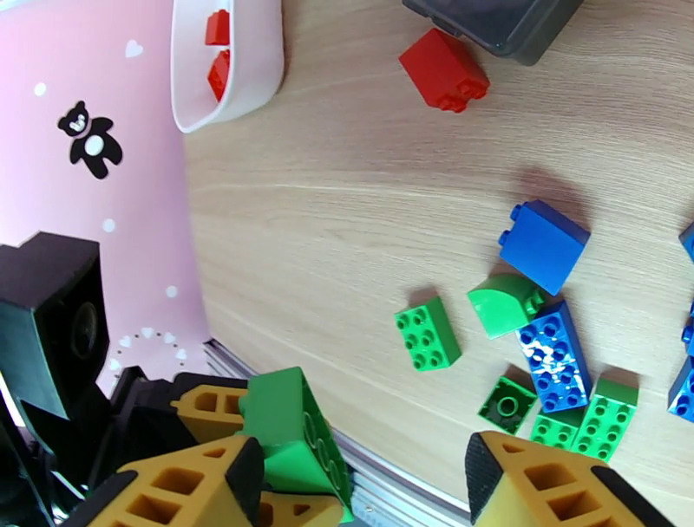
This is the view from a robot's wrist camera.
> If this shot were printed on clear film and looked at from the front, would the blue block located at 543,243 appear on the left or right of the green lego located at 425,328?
Right
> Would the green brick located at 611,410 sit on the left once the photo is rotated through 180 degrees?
Yes
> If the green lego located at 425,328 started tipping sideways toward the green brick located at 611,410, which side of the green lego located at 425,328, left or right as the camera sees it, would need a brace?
Right
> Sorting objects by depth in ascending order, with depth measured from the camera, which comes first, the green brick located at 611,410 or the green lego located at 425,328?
The green brick
